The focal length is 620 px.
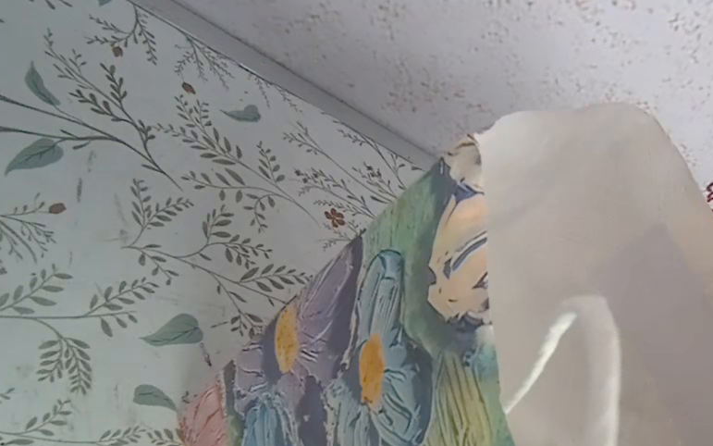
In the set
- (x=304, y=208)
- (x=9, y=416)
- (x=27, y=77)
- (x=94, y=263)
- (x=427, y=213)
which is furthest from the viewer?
(x=304, y=208)

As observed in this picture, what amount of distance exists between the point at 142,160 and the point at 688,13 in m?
0.40

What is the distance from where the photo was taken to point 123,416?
361mm

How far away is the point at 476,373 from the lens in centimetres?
14.7

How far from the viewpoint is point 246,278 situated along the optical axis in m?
0.43

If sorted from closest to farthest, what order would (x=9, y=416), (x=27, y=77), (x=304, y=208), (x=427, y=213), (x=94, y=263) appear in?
(x=427, y=213) < (x=9, y=416) < (x=94, y=263) < (x=27, y=77) < (x=304, y=208)

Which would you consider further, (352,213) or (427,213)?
(352,213)

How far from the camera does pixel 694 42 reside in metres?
0.47

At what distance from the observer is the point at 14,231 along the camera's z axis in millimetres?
388

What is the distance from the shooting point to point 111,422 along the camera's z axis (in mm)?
358

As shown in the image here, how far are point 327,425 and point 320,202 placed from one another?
27.0 centimetres

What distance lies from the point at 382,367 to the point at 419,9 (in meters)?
0.36

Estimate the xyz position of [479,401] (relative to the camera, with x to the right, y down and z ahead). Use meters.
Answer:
(0.029, 0.040, 0.144)

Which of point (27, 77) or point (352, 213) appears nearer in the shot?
point (27, 77)

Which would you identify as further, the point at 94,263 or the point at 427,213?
the point at 94,263

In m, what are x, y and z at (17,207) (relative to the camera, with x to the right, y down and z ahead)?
(-0.176, -0.003, 0.394)

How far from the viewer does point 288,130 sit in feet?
1.67

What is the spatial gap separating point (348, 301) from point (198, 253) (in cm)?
22.8

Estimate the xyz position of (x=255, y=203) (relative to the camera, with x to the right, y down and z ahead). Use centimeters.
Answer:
(-6.4, -0.9, 46.4)

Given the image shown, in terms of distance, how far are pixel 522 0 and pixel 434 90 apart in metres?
0.11

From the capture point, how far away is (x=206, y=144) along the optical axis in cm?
46.9

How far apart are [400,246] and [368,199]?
0.32 meters

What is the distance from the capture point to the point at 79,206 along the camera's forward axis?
0.41m
